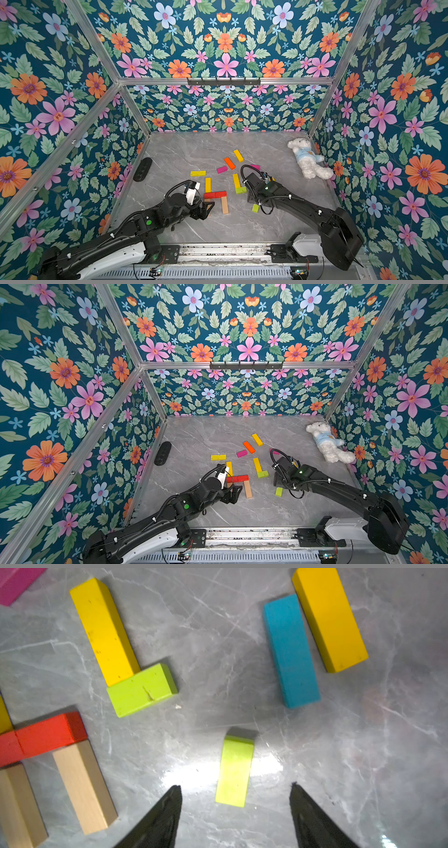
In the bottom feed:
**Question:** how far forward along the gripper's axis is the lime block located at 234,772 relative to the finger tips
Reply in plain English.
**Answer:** The remaining forward travel before the fingers are even with the lime block located at 234,772 is 1.8 inches.

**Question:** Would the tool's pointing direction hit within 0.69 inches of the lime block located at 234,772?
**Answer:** No.

